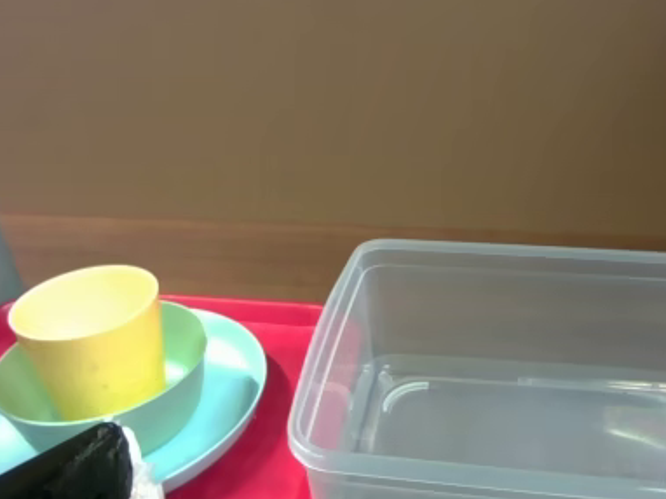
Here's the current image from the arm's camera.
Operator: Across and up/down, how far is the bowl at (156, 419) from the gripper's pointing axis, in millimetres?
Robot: 135 left, then 144 down
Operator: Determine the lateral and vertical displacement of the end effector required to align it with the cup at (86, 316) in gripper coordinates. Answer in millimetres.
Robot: 173 left, then 93 down
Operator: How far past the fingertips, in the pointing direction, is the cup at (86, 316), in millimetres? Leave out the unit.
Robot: 190
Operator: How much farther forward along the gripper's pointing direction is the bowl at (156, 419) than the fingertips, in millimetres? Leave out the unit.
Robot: 168
